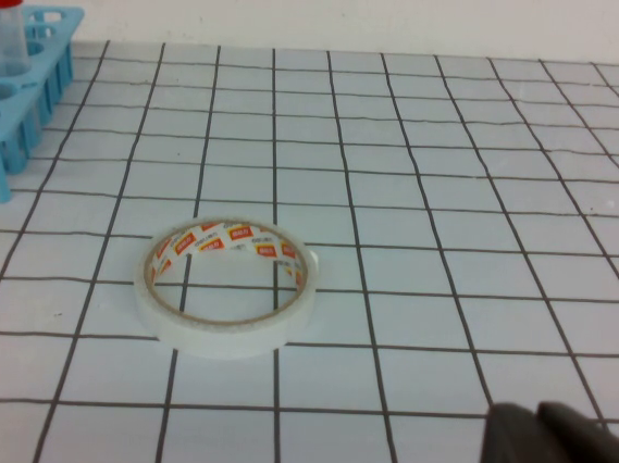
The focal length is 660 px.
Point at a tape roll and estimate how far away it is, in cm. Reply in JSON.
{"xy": [217, 339], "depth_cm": 31.0}
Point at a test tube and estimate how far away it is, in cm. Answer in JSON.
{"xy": [8, 22], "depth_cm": 40.9}
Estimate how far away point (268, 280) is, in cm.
36.9
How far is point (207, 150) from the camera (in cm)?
46.9
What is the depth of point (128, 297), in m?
0.345
